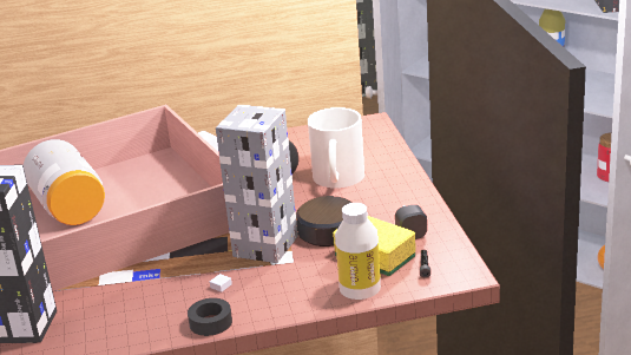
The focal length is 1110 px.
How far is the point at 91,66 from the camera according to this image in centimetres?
194.6

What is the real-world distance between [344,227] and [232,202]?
0.572ft

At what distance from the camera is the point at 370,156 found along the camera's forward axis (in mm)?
1715

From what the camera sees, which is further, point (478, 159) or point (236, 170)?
point (478, 159)

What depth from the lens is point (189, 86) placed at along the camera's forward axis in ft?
6.563

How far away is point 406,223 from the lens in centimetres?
147.2

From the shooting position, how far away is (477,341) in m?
1.828

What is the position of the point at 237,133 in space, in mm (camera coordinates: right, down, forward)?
(-97, -54, 1386)

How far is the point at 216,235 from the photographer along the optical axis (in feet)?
5.035

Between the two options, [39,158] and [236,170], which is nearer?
[236,170]

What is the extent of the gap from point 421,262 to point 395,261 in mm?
34

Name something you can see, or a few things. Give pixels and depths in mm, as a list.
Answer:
- jar (64,182): 1544 mm
- can (320,219): 1487 mm

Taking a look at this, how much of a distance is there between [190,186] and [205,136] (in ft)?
0.361

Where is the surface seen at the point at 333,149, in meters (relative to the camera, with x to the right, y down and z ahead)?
(0.025, -0.040, 1.575)

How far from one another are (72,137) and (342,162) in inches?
16.49

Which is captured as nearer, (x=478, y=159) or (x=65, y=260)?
(x=65, y=260)

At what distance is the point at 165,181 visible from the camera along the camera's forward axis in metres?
1.686

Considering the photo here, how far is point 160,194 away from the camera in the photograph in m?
1.651
